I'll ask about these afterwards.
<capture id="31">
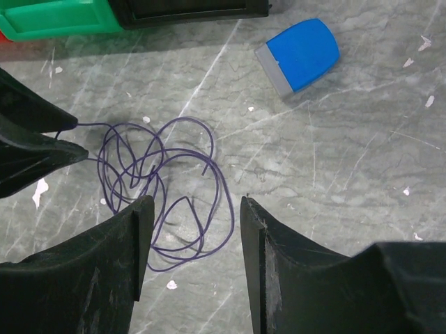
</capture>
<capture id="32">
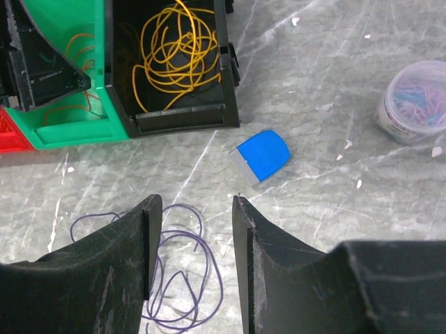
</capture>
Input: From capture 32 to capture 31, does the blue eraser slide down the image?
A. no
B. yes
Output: A.
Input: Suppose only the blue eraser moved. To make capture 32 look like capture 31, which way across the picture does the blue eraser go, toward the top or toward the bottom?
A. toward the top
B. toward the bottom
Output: A.
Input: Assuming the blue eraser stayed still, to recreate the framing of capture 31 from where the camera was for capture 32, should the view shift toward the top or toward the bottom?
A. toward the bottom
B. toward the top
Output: A.
